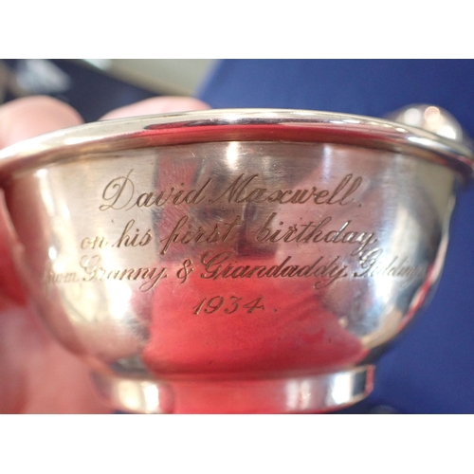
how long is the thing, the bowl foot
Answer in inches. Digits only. 1.9
